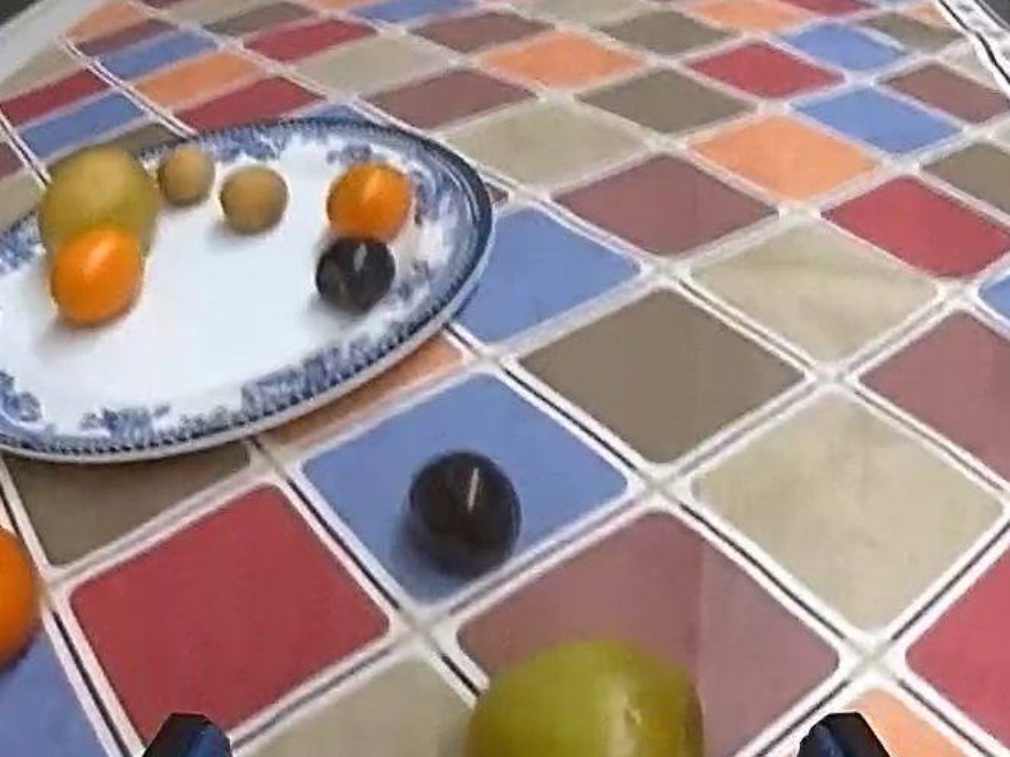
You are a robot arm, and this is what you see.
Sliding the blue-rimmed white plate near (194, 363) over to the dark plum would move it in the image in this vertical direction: down.
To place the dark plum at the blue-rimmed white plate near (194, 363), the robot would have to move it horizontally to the left in the image.
